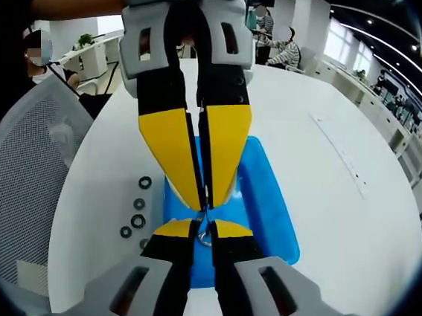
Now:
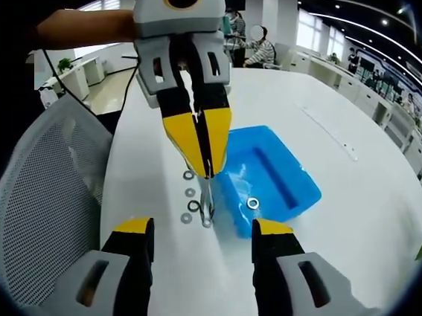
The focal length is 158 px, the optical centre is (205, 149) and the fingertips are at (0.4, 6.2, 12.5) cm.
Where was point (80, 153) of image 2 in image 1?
[58, 141]
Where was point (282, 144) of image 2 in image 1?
[270, 169]
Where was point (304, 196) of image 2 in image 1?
[279, 251]
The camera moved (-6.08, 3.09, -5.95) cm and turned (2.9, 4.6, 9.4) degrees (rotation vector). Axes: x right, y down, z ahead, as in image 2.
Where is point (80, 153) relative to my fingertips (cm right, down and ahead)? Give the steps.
Match in image 1: (58, 141)
Lens distortion: too large to triangulate
Estimated depth ≈ 23.2 cm
Right of the camera ≈ -23.8 cm
Down from the camera ≈ 0.7 cm
Offset = (right, down, depth) - fingertips = (-23.8, 0.7, 23.2) - (0.4, 6.2, 12.5) = (-24.2, -5.5, 10.7) cm
Would closing now pinch that exact spot? no
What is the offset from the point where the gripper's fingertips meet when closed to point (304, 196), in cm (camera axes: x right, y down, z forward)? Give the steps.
Match in image 1: (279, 251)
Lens distortion: too large to triangulate
Estimated depth ≈ 19.4 cm
Right of the camera ≈ 14.7 cm
Down from the camera ≈ 7.0 cm
Offset = (right, down, depth) - fingertips = (14.7, 7.0, 19.4) - (0.4, 6.2, 12.5) = (14.3, 0.8, 6.9) cm
Would closing now pinch that exact spot? no
